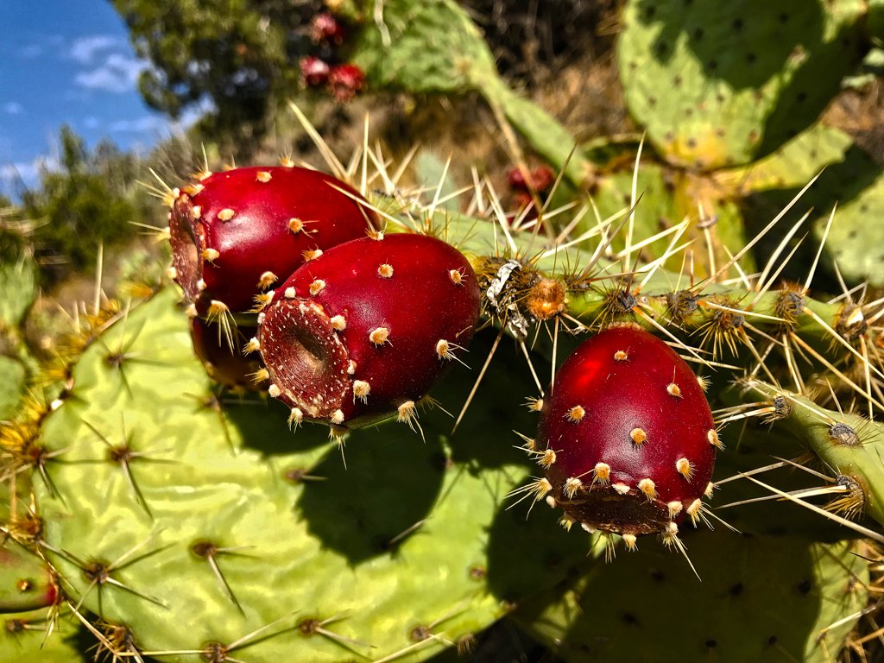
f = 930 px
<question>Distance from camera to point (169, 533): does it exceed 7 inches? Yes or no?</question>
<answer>yes</answer>
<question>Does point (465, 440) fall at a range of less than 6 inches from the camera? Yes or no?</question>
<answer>no</answer>
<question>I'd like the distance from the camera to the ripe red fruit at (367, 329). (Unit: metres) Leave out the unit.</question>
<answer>0.238</answer>
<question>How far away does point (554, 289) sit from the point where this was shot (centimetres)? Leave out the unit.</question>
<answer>27.6</answer>
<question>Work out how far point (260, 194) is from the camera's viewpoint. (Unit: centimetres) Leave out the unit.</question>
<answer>27.3</answer>
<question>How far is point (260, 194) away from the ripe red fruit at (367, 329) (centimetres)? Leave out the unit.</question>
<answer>6.2</answer>
